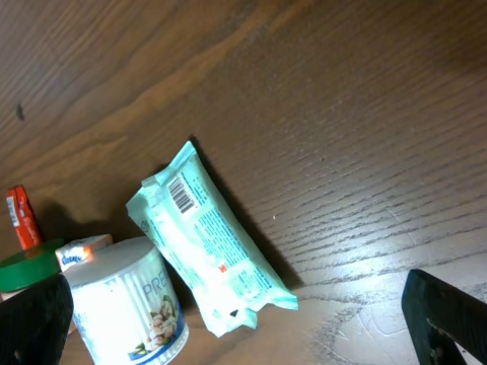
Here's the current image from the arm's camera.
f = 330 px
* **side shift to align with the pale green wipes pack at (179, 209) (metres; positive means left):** 0.04
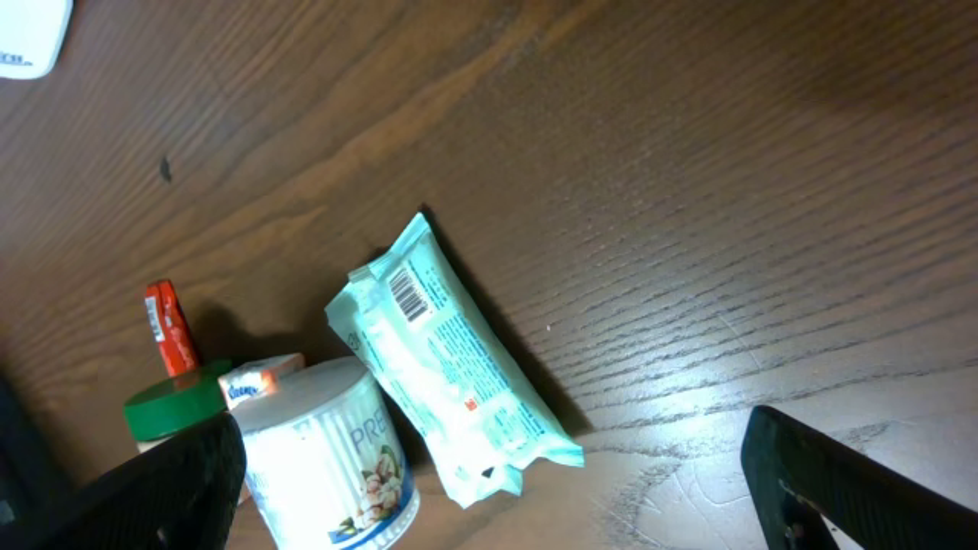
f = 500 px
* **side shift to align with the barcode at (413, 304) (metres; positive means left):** 0.03
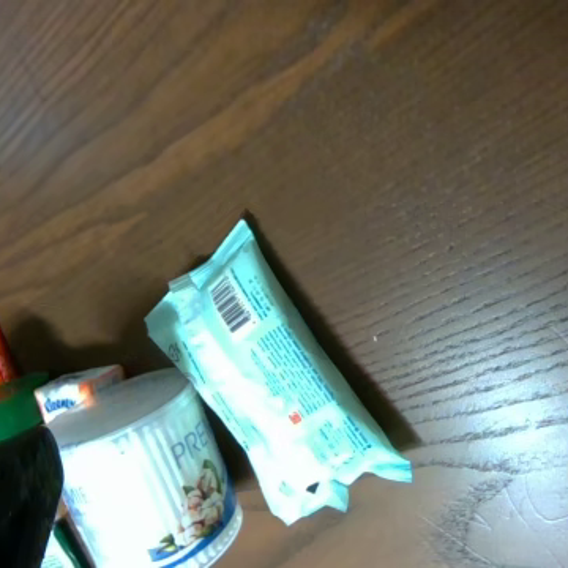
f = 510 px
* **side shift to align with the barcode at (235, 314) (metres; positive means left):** 0.03
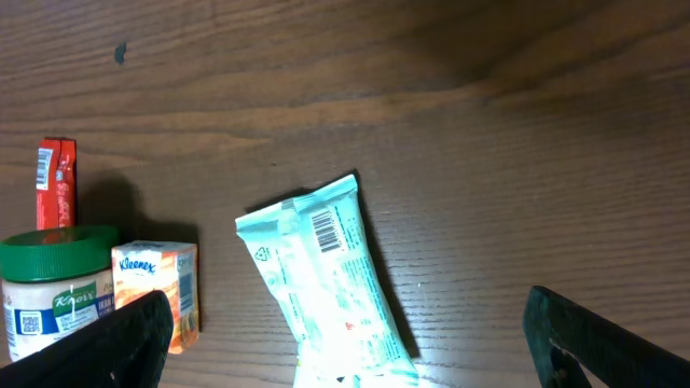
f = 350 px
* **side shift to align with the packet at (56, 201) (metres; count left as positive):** 0.23
